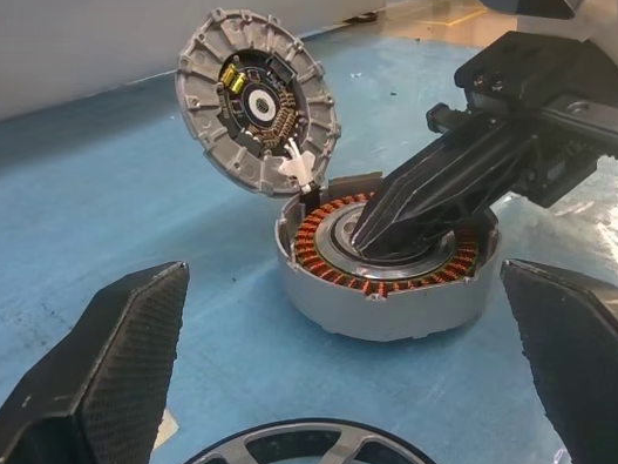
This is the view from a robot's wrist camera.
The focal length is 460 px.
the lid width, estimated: 4 inches.
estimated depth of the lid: 9 inches.
